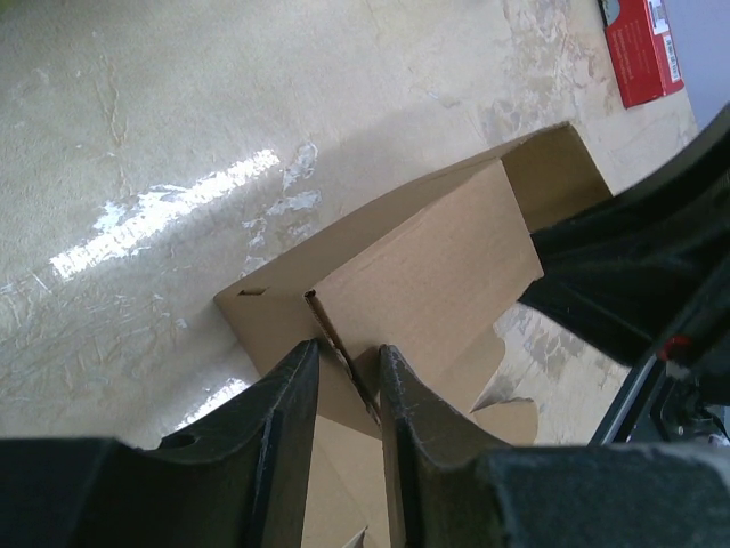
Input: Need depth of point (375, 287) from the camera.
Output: 15.0 cm
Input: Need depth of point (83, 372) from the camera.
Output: 18.4 cm
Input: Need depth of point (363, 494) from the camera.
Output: 25.8 cm
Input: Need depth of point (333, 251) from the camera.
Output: 17.3 cm
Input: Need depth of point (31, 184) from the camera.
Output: 17.8 cm
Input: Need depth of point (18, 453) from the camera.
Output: 3.3 cm
